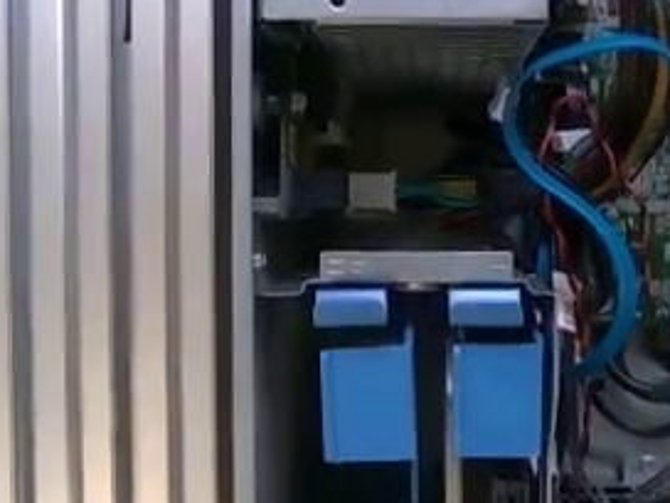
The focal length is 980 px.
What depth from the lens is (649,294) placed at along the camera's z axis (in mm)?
351

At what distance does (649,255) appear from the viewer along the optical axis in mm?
350

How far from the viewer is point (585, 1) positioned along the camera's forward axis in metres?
0.322

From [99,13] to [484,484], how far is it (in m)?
0.238

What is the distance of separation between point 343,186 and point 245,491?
7.8 centimetres

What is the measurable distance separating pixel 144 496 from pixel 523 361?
20.6 cm

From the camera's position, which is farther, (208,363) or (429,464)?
(208,363)

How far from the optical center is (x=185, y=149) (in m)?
0.372

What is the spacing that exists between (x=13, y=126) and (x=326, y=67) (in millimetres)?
170

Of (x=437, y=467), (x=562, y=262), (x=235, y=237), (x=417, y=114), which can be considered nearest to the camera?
(x=235, y=237)

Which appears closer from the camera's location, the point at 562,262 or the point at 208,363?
the point at 562,262

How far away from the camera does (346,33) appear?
225mm

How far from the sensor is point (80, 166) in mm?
375

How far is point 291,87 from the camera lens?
24.1 centimetres

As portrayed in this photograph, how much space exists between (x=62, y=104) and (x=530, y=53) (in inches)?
7.60

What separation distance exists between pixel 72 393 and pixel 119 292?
0.140ft

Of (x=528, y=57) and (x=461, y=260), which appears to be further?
(x=528, y=57)

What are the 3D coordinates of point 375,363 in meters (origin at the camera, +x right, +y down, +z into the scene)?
(0.010, 0.026, 0.224)

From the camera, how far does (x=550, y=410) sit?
22.5cm

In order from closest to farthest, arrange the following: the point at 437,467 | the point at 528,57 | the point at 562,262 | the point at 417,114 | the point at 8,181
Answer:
1. the point at 437,467
2. the point at 528,57
3. the point at 562,262
4. the point at 417,114
5. the point at 8,181

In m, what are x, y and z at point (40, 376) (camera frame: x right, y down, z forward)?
(-0.110, 0.047, 0.379)

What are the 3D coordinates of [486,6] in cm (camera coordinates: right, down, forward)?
(3.3, -5.3, 21.0)

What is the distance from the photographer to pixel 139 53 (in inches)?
14.67
